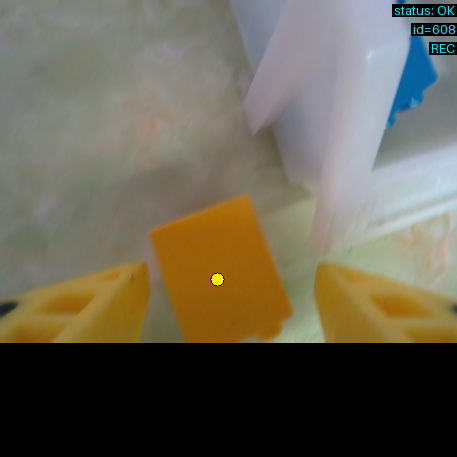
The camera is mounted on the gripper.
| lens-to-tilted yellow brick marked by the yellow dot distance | 81 millimeters. |
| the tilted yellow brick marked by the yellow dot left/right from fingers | 4 millimeters to the left. |
